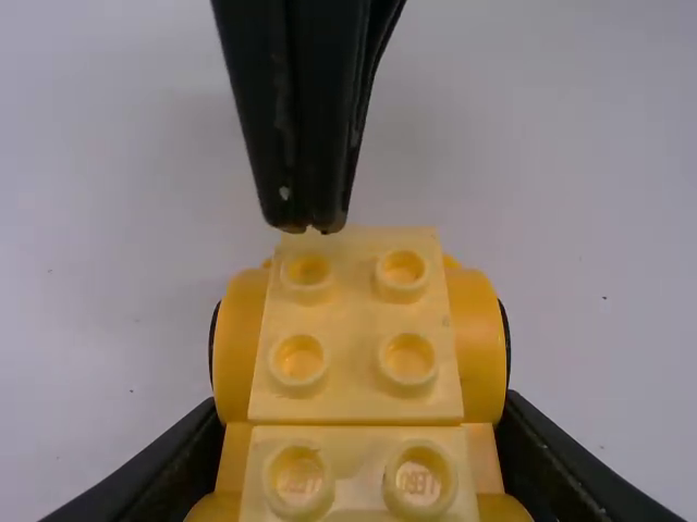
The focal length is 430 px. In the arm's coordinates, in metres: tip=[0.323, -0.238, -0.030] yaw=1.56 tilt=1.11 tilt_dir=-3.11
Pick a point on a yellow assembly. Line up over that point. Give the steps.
Yellow assembly: pixel (349, 327)
Spot straight below the gripper: (359, 419)
Error right in the image ≈ 0.001 m
Error up in the image ≈ 0.005 m
Image right, in the arm's axes = (cos(yaw), sin(yaw)) = (cos(1.56), sin(1.56)) = (0.011, 1.000)
Image up, in the arm's axes = (-sin(yaw), cos(yaw)) = (-1.000, 0.011)
Move = error right × image right + error up × image up = 0.001 × (0.011, 1.000) + 0.005 × (-1.000, 0.011) = (-0.005, 0.001) m
Target = tip + move = (0.323, -0.238) + (-0.005, 0.001) = (0.318, -0.237) m
Length of the move = √((-0.005)² + 0.001²) = 0.005 m
Lined up before the move (within 0.02 m)? 0.005 < 0.02, so yes
